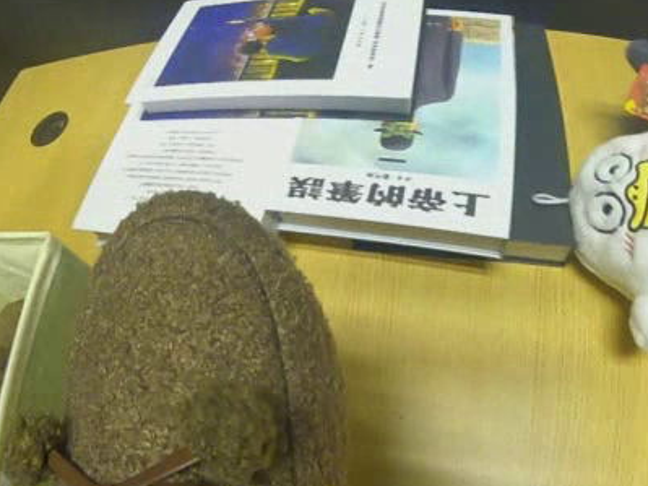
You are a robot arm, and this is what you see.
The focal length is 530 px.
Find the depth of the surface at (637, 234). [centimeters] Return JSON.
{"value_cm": 30.8}
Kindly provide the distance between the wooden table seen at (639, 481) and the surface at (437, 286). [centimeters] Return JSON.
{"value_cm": 23.1}
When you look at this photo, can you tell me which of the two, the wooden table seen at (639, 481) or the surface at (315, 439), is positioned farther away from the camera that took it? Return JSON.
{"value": "wooden table seen at (639, 481)"}
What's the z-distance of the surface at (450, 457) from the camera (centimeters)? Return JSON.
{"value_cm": 33.5}
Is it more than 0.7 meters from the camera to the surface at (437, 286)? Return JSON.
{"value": false}
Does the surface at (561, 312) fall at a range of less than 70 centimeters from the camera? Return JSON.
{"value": true}
